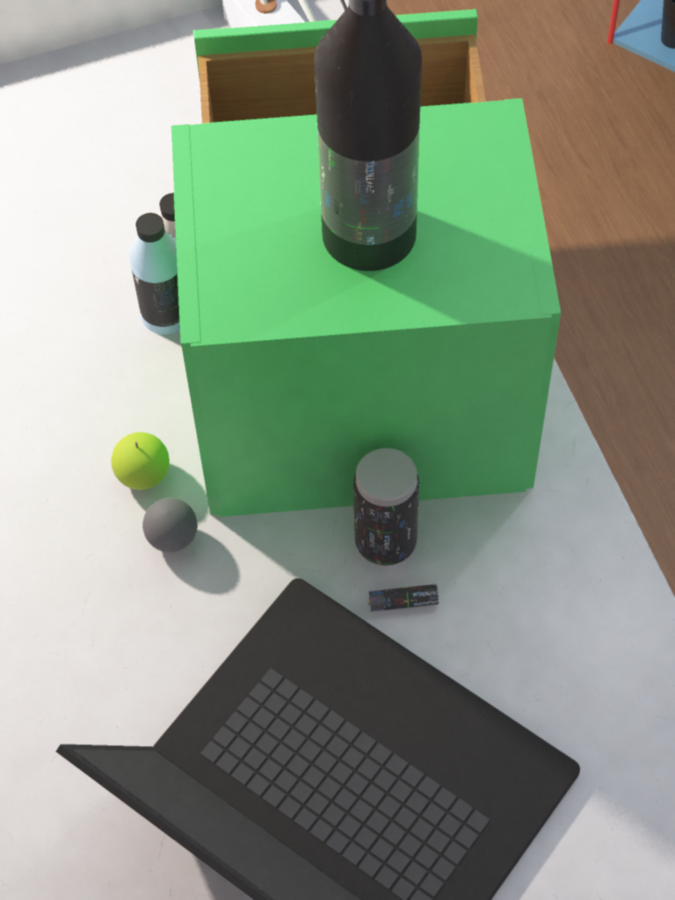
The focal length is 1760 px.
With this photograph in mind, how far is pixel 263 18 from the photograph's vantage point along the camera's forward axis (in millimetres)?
2132

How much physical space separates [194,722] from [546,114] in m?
1.607

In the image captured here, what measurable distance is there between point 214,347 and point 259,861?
1.494ft

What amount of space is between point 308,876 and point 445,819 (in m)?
0.155

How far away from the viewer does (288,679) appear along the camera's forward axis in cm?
174.2

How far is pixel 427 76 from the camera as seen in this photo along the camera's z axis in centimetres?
185.5

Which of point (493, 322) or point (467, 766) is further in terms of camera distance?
point (467, 766)

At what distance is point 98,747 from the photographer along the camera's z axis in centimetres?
157.7

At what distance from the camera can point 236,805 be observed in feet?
5.503

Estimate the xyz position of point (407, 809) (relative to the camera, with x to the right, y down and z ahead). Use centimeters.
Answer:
(6.6, 34.2, 167.1)

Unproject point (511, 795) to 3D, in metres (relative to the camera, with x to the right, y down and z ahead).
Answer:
(0.166, 0.330, 1.677)

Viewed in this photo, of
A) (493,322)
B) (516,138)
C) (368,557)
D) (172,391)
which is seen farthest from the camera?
(172,391)

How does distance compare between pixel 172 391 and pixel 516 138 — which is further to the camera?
pixel 172 391

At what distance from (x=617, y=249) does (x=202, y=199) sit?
1.329m

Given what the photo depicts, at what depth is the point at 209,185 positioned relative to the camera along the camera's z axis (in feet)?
5.471

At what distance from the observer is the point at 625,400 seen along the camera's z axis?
2.703 metres

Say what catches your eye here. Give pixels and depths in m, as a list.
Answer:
- battery (402, 598): 1.777 m
- jar (386, 506): 1.711 m

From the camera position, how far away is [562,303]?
2.798 meters
